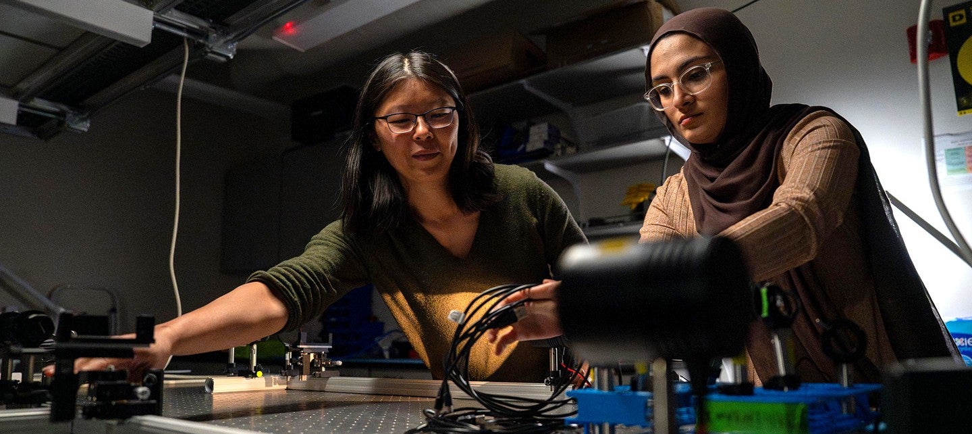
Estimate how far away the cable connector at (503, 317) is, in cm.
67.7
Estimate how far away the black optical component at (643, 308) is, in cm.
41.8
